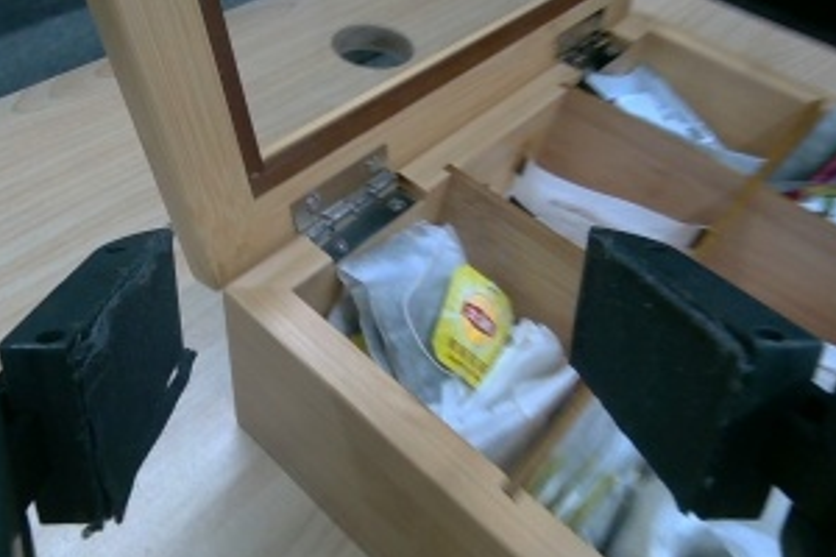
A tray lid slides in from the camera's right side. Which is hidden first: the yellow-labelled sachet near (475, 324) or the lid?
The yellow-labelled sachet.

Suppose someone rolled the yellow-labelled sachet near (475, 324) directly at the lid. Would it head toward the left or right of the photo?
Left.

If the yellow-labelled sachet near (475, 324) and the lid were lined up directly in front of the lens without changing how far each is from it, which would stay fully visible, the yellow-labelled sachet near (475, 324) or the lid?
The yellow-labelled sachet.

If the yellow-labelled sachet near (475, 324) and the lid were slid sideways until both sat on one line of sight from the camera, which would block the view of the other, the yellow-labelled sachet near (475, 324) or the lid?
The yellow-labelled sachet.

